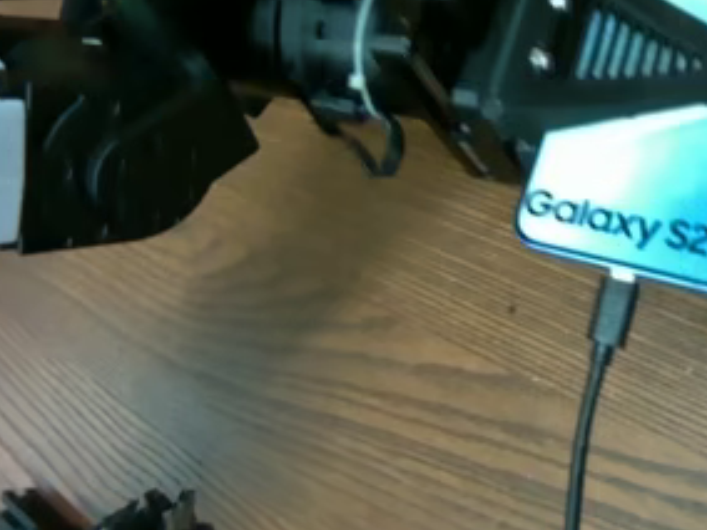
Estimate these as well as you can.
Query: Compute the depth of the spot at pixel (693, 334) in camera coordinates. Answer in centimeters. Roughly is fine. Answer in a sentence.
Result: Relative to the camera, the spot at pixel (693, 334) sits at a depth of 30 cm.
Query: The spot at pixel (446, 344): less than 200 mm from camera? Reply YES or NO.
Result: NO
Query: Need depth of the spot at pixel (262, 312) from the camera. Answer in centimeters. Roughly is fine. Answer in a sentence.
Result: The spot at pixel (262, 312) has a depth from the camera of 46 cm.
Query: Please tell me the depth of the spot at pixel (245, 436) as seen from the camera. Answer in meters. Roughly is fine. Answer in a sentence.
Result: In camera coordinates, the spot at pixel (245, 436) has a depth of 0.46 m.
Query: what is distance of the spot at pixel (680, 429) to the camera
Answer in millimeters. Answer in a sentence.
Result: The spot at pixel (680, 429) lies at roughly 297 mm from the camera.
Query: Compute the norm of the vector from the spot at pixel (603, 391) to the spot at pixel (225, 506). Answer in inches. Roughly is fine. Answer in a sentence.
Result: The direct distance between the spot at pixel (603, 391) and the spot at pixel (225, 506) works out to 9 in.
